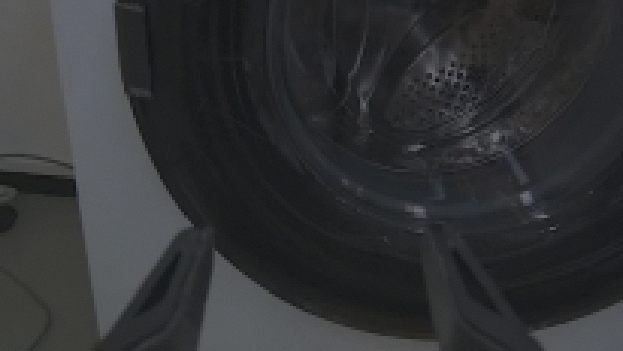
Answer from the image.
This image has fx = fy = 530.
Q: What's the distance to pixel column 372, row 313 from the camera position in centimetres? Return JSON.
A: {"value_cm": 46.9}
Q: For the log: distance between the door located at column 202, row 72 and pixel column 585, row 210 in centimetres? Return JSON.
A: {"value_cm": 33.0}
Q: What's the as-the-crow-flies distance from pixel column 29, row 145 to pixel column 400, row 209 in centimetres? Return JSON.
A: {"value_cm": 86.2}
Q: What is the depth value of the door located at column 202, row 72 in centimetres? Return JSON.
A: {"value_cm": 38.3}
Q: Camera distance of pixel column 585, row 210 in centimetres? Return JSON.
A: {"value_cm": 43.8}
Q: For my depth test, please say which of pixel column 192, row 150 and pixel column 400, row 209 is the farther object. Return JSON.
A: {"value": "pixel column 400, row 209"}
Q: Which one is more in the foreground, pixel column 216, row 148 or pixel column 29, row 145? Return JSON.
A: {"value": "pixel column 216, row 148"}
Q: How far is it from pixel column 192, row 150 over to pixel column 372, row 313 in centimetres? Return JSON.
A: {"value_cm": 21.3}
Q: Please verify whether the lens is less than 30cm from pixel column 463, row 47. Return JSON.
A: {"value": false}
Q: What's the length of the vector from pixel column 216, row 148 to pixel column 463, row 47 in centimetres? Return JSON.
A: {"value_cm": 21.9}
